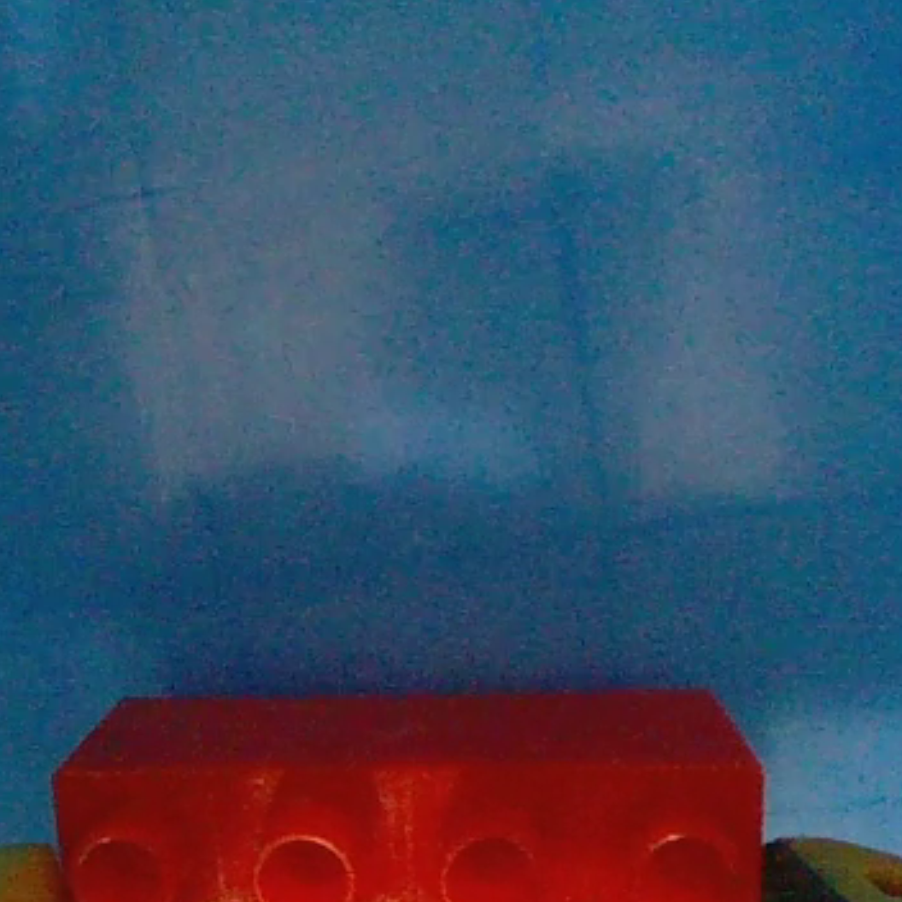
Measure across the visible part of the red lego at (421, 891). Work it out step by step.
Actual span ≈ 5.7 cm
Opposite edges: (70, 891), (759, 891)
Span in pixels = 759 - 70 = 689 px
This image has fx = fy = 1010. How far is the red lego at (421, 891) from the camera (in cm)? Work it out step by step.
Distance = focal length * actual span / span in pixels = 1010 * 5.7 / 689 = 8.4 cm
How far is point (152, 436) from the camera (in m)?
0.110
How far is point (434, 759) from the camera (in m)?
0.083
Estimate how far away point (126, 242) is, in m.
0.105
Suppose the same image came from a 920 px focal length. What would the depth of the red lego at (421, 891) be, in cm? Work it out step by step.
Distance = focal length * actual span / span in pixels = 920 * 5.7 / 689 = 7.6 cm
